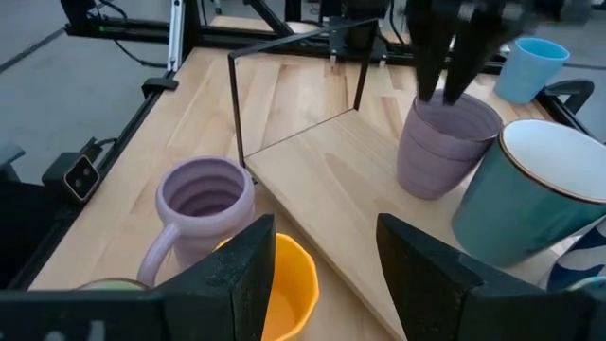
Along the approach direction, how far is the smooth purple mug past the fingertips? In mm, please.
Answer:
186 millimetres
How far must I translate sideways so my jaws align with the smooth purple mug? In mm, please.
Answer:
125 millimetres right
